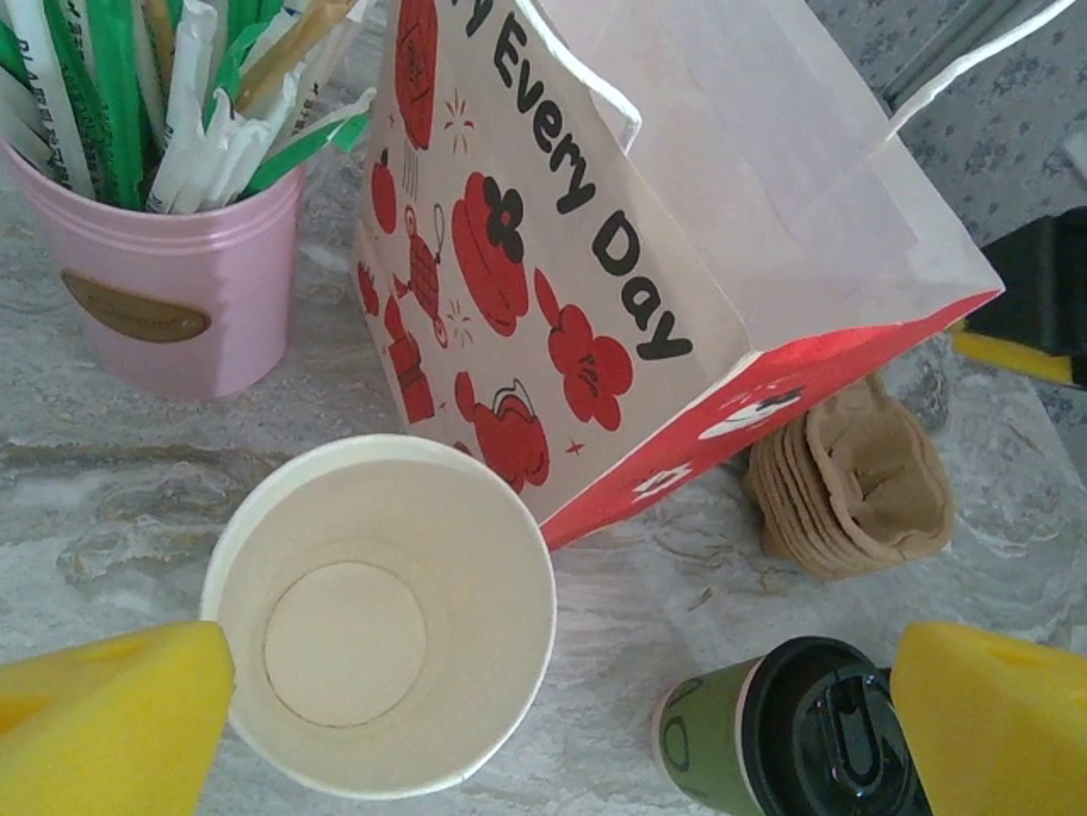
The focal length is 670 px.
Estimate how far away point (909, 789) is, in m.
0.286
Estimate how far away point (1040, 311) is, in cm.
28.6
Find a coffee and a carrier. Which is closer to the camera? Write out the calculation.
Coffee: pixel (790, 748), depth ~ 27.3 cm
Carrier: pixel (858, 493), depth ~ 44.2 cm
Comparison: 27.3 < 44.2
Closer: coffee
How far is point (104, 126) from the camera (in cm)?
22.3
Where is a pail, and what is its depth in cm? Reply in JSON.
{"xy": [162, 274], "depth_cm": 25.6}
